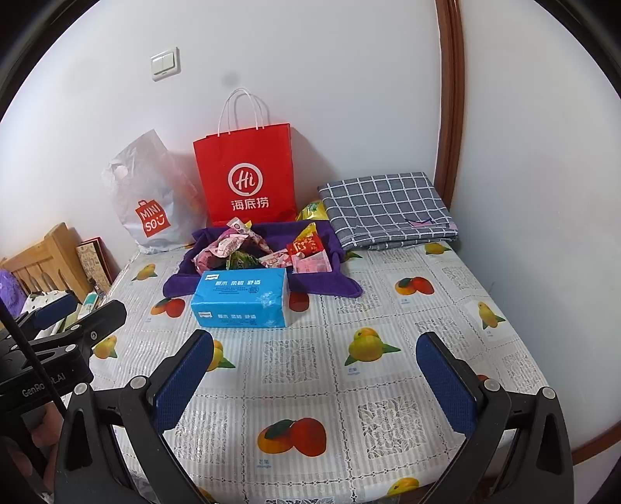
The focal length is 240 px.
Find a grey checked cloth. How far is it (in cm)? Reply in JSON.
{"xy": [376, 212], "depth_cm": 59.7}
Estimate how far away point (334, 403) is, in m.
0.270
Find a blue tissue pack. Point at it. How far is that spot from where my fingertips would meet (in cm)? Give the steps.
Where the fingertips would meet: at (317, 329), depth ~ 12.9 cm
Blue tissue pack: at (229, 298), depth ~ 35.0 cm
Forward = object depth - fingertip depth = 35.0 - 12.9 = 22.1 cm
Right of the fingertips ~ -13.4 cm
Down from the fingertips ~ 1.7 cm
Distance = sqrt(forward**2 + right**2 + down**2) = sqrt(22.1**2 + (-13.4)**2 + 1.7**2) = 25.9 cm
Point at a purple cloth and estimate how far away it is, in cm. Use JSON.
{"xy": [276, 233], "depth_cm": 59.5}
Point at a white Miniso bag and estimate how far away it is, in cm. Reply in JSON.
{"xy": [156, 202], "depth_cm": 48.4}
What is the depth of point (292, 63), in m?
0.447
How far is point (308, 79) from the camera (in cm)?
48.1
